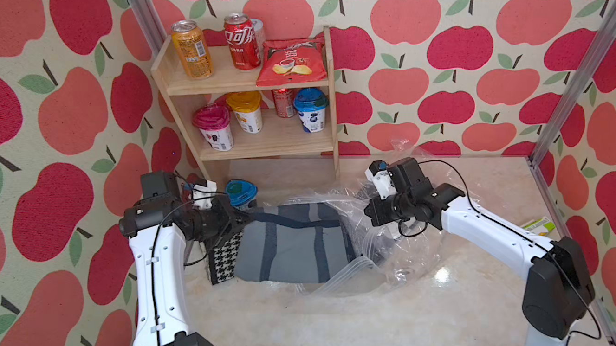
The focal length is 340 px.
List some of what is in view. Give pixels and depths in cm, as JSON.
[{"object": "wooden two-tier shelf", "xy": [225, 115], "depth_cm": 89.8}, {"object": "orange soda can", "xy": [192, 47], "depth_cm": 73.4}, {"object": "blue lid cup on shelf", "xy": [311, 103], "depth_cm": 93.9}, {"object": "yellow lid cup", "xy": [246, 106], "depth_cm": 92.7}, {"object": "pink lid cup", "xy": [214, 120], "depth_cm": 87.7}, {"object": "small red can", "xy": [282, 98], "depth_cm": 97.6}]
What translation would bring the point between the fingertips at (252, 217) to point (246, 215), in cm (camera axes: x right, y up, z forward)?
-0.8, 0.5, -1.6
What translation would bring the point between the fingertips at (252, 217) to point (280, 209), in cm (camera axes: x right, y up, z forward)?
5.2, 1.6, 4.8
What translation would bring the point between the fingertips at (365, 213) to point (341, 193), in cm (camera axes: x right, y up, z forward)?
-6.1, 5.0, 1.4
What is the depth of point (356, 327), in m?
0.86
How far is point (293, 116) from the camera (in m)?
1.04
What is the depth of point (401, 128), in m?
1.18
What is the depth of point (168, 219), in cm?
50.8
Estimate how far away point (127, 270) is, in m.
0.82
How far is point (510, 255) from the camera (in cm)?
52.3
